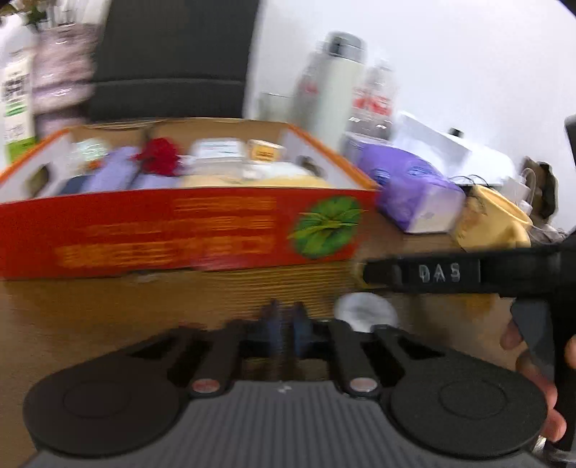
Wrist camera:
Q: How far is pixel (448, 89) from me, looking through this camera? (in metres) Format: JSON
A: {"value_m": 0.522}
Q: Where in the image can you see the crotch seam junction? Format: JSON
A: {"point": null}
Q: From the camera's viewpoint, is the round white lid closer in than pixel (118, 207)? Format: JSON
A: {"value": false}
